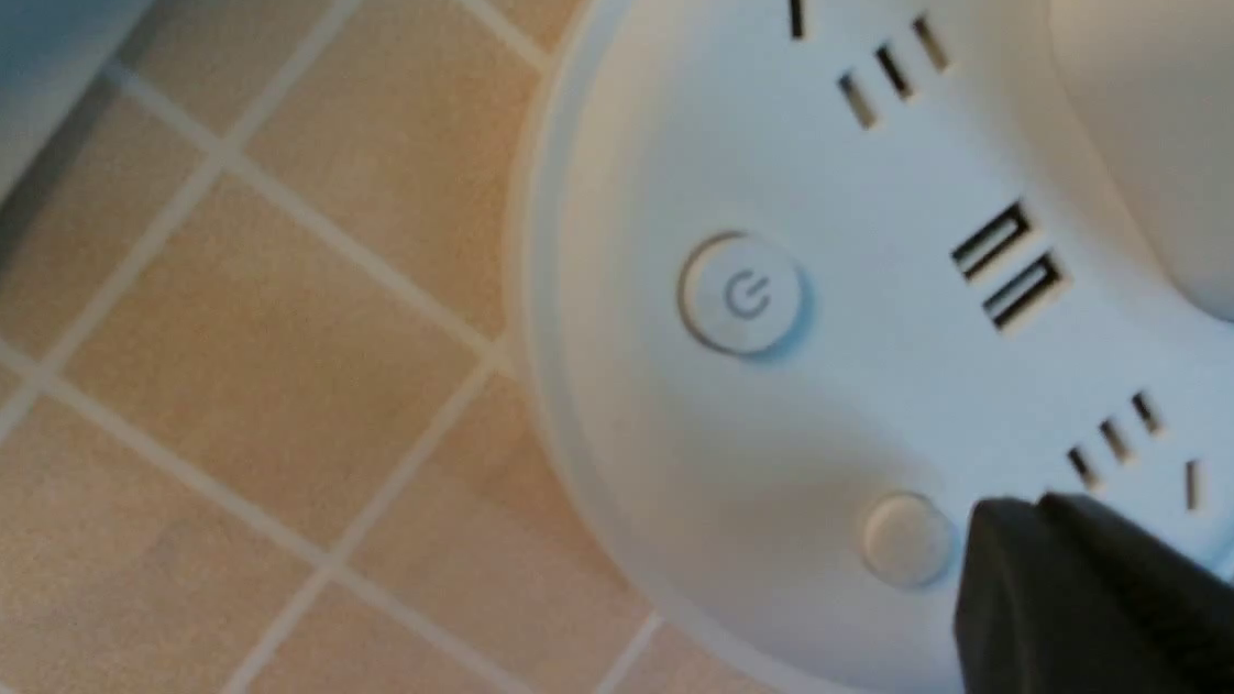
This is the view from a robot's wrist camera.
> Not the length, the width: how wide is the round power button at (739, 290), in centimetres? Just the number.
1.6
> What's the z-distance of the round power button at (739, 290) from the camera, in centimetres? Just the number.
12.5
